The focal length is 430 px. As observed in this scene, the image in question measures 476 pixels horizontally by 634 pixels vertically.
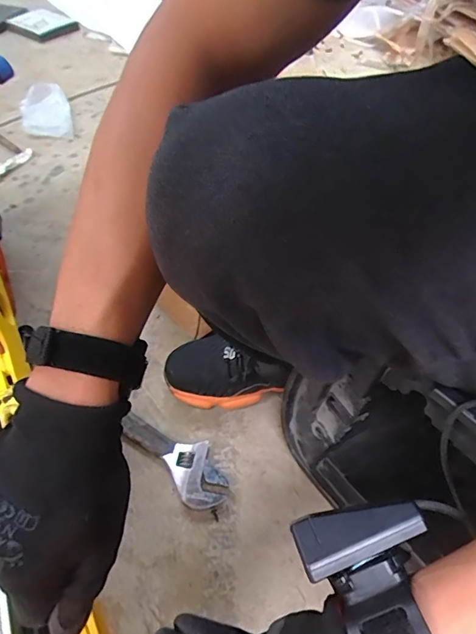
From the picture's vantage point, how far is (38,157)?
1005 mm

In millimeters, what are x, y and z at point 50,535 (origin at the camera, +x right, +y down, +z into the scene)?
(-98, 114, 227)

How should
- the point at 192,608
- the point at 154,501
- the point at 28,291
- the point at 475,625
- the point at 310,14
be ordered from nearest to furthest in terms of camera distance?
1. the point at 475,625
2. the point at 310,14
3. the point at 192,608
4. the point at 154,501
5. the point at 28,291

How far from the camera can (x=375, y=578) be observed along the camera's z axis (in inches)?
8.71

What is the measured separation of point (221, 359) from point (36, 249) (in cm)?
45.0

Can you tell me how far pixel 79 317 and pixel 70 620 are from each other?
0.172 m

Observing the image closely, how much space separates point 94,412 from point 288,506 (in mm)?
367

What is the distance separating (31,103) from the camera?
1059mm

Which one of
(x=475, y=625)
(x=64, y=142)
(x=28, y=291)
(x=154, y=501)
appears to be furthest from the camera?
(x=64, y=142)

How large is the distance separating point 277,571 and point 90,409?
1.169ft

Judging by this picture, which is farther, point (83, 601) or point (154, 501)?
point (154, 501)

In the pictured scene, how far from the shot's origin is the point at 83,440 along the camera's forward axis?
0.228 meters

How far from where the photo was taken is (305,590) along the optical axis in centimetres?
46.2

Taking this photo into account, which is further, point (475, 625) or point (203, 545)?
point (203, 545)

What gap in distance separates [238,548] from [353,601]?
0.302 metres

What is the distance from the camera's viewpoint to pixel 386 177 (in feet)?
0.624

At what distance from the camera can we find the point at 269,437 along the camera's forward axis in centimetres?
57.4

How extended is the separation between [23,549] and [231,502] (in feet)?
1.087

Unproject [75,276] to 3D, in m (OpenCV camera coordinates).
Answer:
(-0.091, -0.023, 0.243)

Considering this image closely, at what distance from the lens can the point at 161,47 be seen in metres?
0.244

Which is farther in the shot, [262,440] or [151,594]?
[262,440]

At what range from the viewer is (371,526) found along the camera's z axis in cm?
23.2

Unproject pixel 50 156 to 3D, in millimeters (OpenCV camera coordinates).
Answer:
(-437, -374, 1008)
